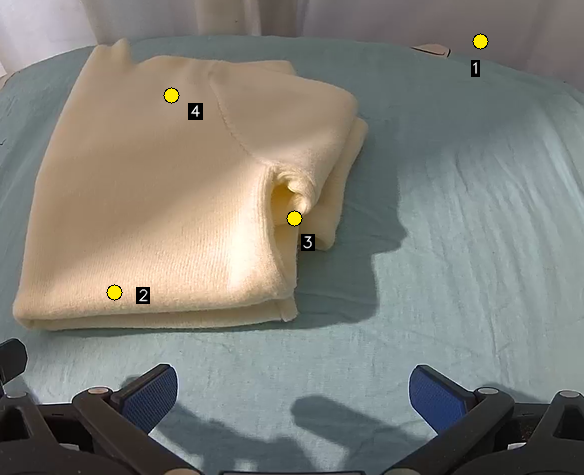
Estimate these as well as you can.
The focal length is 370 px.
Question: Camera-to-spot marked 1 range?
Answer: Roughly 17.9 inches from the viewpoint.

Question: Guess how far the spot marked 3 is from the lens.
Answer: About 8.3 inches.

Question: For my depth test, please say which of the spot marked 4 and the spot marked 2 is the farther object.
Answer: The spot marked 4 is the farther one.

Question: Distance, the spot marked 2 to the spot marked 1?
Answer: Roughly 22.2 inches in a straight line.

